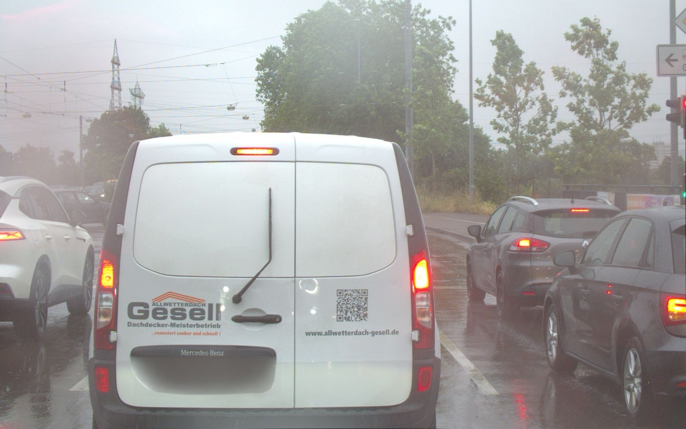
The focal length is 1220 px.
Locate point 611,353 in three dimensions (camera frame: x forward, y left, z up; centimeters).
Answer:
(728, -161, -85)

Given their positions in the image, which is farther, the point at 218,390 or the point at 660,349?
the point at 660,349

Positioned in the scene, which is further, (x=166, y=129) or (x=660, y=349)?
(x=660, y=349)

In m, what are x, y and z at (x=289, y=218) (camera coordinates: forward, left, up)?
(5.81, 0.24, -0.04)

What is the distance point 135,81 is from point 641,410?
393 cm

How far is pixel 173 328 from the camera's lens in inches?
227

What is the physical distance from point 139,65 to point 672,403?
374cm

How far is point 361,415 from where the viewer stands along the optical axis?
5.79 meters

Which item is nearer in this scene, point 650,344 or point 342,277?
point 342,277

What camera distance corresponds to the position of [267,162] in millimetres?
6461

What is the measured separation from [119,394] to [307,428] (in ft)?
2.99

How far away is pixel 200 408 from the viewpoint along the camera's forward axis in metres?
5.72

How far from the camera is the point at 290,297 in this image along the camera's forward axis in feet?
18.9

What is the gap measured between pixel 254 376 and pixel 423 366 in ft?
2.62

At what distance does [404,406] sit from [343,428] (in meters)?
0.32

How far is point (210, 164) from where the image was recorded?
583cm

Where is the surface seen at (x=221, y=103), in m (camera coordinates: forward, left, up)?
(5.82, 0.57, 0.51)

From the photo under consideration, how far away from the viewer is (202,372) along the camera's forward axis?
5.79 metres

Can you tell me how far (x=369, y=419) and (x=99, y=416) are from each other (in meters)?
1.26

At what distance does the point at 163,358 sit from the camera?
18.8 ft

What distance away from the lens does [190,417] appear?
5752 millimetres
